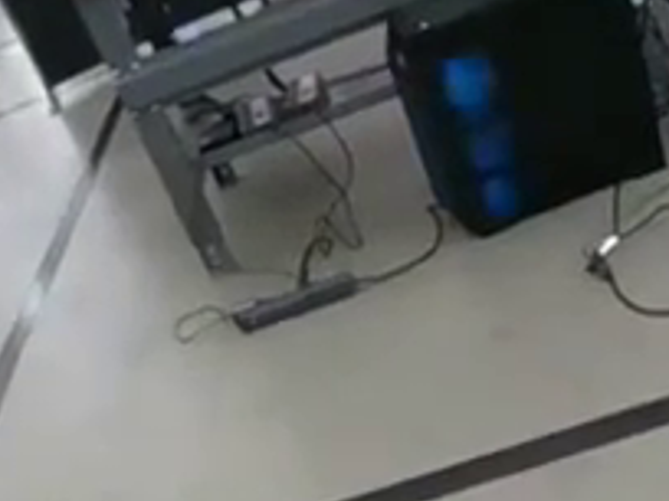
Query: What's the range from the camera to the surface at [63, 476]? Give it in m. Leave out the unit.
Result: 2.148
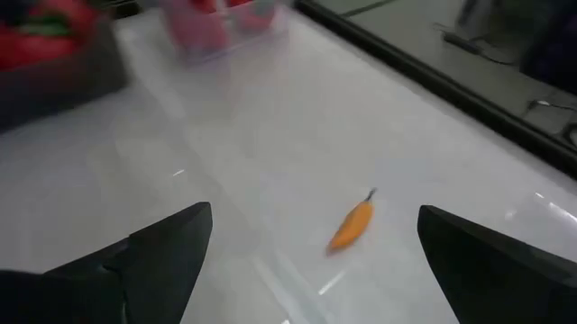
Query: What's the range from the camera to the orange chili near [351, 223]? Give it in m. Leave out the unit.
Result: 0.236
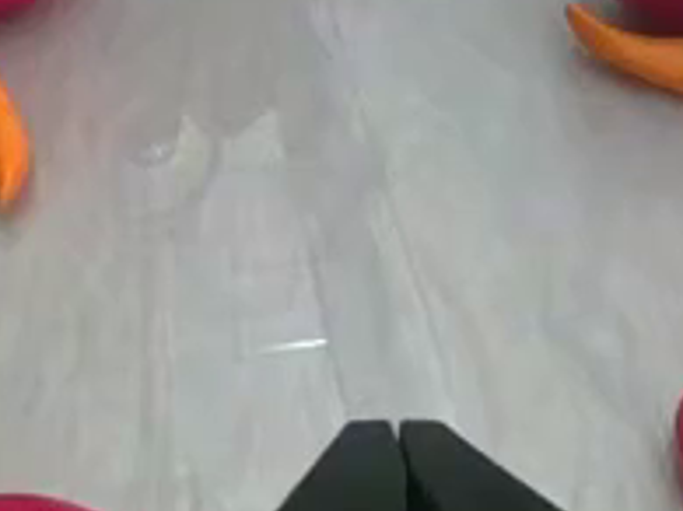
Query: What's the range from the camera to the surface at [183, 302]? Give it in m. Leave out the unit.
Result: 0.245
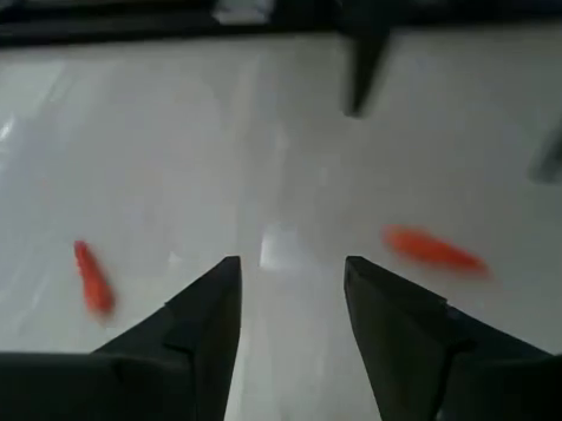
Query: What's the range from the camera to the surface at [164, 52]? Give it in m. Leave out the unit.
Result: 0.351
